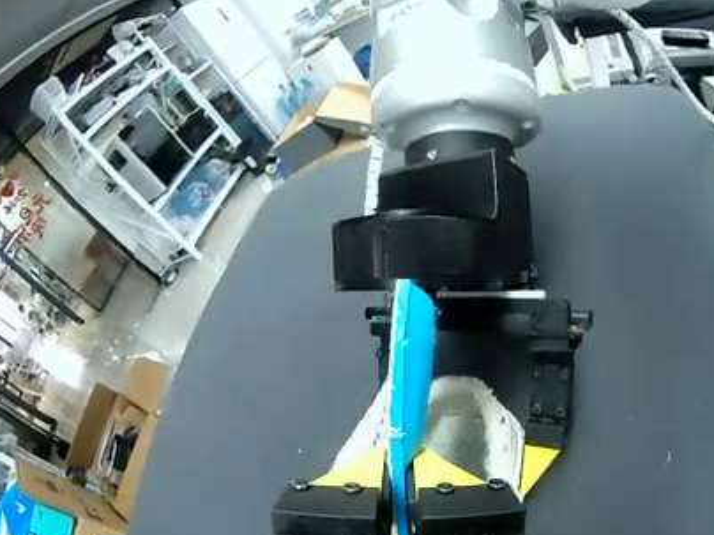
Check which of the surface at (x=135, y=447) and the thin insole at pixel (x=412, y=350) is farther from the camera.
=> the surface at (x=135, y=447)
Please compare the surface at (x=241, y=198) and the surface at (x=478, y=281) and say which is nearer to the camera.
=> the surface at (x=478, y=281)
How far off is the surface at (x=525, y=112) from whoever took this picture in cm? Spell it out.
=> sixteen centimetres
